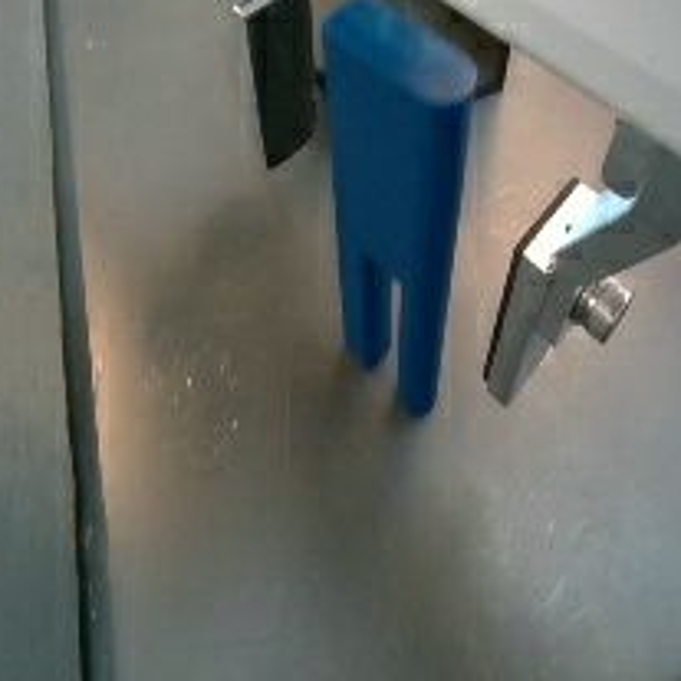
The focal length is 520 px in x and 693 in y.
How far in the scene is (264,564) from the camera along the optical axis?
0.166m

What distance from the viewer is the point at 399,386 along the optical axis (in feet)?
0.605

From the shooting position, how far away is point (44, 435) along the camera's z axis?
173 millimetres

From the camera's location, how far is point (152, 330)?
211mm

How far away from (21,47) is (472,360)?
0.865 ft

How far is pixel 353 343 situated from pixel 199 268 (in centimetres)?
7.8

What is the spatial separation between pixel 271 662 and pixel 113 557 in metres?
0.059

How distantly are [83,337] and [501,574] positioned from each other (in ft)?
0.568

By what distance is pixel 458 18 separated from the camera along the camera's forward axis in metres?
0.285

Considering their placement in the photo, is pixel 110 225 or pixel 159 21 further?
pixel 159 21

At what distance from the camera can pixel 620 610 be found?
0.153 metres

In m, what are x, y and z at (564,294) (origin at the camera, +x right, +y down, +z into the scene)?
(0.046, -0.007, 0.103)

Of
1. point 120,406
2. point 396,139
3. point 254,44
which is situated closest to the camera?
point 396,139

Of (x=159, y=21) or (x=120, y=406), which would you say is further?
(x=159, y=21)

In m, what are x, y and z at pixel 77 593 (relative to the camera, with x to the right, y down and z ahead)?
(-0.079, 0.057, 0.156)

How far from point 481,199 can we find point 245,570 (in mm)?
157

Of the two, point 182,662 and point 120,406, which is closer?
point 182,662

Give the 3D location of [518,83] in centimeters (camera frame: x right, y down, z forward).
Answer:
(9.6, -10.4, 27.2)

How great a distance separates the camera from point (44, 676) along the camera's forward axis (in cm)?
14.0

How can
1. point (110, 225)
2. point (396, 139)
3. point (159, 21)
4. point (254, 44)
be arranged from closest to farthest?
point (396, 139) < point (254, 44) < point (110, 225) < point (159, 21)

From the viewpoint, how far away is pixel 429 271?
0.138m

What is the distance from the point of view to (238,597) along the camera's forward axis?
16.2 cm

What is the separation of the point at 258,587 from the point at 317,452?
39 mm
